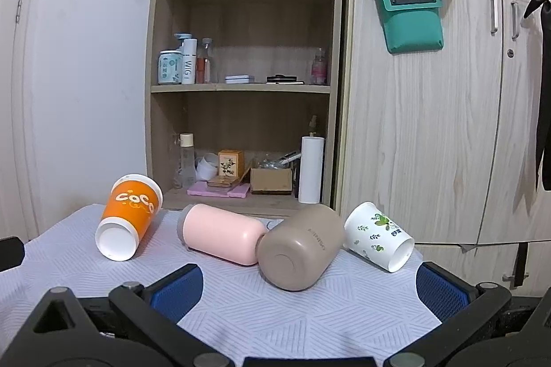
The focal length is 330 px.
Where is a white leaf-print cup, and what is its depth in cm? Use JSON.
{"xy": [377, 235], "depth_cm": 41.0}
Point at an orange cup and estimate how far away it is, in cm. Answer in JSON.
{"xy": [128, 217], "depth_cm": 38.6}
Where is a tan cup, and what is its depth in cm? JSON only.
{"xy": [299, 248], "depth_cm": 33.7}
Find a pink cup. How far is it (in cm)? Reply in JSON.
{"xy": [222, 235], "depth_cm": 40.0}
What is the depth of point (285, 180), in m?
0.95
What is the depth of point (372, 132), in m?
0.73
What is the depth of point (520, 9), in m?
0.63
